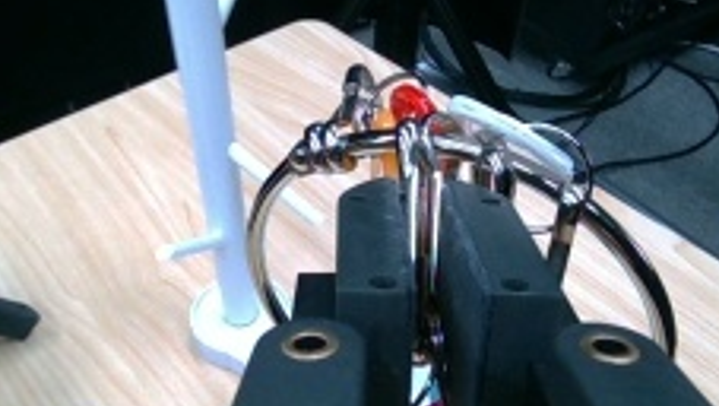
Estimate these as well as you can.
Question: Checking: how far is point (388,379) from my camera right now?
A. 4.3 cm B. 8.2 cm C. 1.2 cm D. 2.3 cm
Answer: B

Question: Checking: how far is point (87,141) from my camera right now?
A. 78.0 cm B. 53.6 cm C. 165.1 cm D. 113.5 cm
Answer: B

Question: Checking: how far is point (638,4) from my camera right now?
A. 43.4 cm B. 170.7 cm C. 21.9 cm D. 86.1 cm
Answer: B

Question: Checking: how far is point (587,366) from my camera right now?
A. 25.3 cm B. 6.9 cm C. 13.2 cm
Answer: B

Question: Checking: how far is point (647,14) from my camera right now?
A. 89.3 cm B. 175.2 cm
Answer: B

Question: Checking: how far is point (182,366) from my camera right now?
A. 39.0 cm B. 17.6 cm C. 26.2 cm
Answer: A

